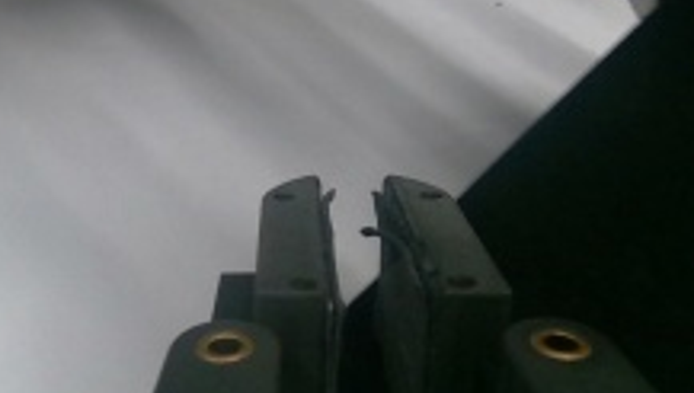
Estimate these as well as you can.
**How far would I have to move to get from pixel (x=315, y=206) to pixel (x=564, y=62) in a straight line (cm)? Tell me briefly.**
Around 12.6 cm, point to point.

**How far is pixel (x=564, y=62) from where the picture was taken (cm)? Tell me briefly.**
Its depth is about 19.5 cm.

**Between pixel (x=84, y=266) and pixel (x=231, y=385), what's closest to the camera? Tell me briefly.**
Pixel (x=231, y=385) is the nearer one.

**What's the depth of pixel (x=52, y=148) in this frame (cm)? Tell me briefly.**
The depth is 16.2 cm.

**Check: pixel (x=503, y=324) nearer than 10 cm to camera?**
Yes.

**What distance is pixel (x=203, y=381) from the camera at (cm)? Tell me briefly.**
That's 6.2 cm.

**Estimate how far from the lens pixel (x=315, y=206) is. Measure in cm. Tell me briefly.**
The depth is 9.2 cm.

